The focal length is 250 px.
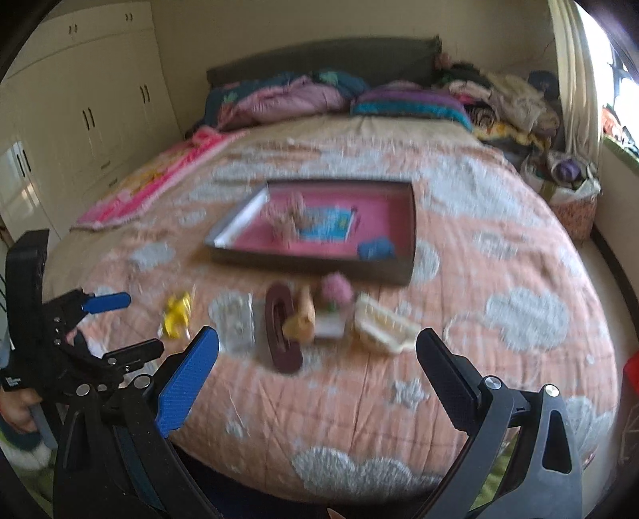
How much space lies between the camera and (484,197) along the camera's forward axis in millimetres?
411

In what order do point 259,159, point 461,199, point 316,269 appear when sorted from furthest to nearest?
point 259,159 → point 461,199 → point 316,269

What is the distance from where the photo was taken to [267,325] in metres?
0.25

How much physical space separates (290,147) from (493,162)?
645 millimetres

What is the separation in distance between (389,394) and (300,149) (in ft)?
2.35

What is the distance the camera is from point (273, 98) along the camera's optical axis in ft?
3.85

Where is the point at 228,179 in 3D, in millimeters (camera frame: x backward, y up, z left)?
(-629, 231, 250)

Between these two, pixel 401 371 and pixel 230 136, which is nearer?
pixel 401 371

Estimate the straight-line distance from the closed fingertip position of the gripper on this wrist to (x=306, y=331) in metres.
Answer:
0.11

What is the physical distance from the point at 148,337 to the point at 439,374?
0.36 metres

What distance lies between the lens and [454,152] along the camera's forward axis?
608 mm

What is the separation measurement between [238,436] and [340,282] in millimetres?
203

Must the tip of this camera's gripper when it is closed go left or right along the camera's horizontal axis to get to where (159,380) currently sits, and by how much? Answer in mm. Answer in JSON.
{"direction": "left", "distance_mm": 60}

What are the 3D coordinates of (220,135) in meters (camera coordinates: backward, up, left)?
(-1.102, 0.673, 0.514)

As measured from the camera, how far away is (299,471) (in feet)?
0.56

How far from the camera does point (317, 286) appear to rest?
30.6 cm

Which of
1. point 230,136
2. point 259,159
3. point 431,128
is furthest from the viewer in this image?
point 230,136

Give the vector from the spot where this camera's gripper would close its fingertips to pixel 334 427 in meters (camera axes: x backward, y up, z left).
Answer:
(-0.058, -0.115, -0.014)

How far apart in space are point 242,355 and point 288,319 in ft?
0.23

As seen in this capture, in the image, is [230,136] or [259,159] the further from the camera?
[230,136]

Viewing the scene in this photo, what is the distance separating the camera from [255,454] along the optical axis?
185 millimetres

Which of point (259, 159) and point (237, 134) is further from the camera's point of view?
point (237, 134)

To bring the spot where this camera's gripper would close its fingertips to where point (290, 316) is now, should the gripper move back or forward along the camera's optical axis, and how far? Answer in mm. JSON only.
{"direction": "forward", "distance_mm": 123}

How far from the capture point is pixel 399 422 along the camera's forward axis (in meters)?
0.18

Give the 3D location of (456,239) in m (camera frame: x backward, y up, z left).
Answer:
(-0.328, 0.035, -0.210)

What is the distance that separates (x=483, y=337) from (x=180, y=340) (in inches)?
14.38

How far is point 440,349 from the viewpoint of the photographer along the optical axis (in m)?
0.09
